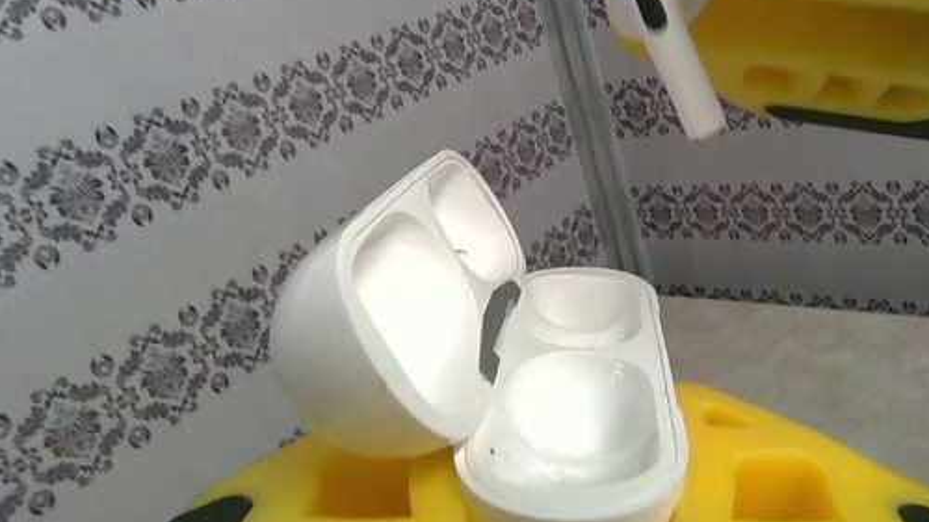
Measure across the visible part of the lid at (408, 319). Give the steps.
Physical size ≈ 2.1 cm
Edges: (339, 231), (483, 413)
Apparent size = sqrt((483 - 339)^2 + (413 - 231)^2) = 232 px
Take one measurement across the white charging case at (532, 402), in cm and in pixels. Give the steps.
Physical size ≈ 3.7 cm
Edges: (312, 252), (674, 499)
Apparent size = sqrt((674 - 312)^2 + (499 - 252)^2) = 438 px
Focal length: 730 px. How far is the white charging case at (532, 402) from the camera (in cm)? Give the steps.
Distance from the camera = focal length * physical size / apparent size = 730 * 3.7 / 438 = 6.2 cm
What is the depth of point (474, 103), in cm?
74.2
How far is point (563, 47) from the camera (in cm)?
84.0
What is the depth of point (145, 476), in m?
0.482
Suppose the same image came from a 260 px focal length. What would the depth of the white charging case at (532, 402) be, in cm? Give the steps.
Distance from the camera = focal length * physical size / apparent size = 260 * 3.7 / 438 = 2.2 cm
